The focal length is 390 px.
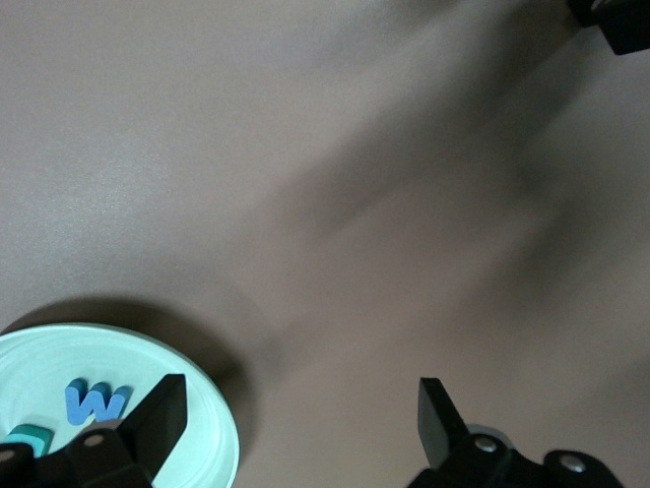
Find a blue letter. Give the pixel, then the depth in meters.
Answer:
(98, 402), 0.269 meters

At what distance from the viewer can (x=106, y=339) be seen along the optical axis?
0.855 ft

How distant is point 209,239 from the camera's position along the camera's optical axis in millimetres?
255

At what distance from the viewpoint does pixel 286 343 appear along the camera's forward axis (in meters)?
0.29

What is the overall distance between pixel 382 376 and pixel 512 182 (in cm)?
17.2

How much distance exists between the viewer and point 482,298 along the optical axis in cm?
29.5

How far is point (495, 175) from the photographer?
0.872ft

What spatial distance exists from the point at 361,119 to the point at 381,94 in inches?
0.76

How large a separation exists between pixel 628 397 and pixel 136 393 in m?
0.41

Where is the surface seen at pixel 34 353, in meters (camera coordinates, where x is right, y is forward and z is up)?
(-0.194, 0.257, -0.069)

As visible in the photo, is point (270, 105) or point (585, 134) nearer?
point (270, 105)

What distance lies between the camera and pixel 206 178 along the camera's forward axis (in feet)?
0.80

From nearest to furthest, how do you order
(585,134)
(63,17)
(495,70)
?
(63,17), (495,70), (585,134)

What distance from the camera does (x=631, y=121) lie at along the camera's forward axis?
10.48 inches

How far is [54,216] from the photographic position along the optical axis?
23.8cm

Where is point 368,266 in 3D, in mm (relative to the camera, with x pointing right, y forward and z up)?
(28, 275, -13)

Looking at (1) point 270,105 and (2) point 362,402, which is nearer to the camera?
(1) point 270,105

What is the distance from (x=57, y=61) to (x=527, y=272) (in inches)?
13.00
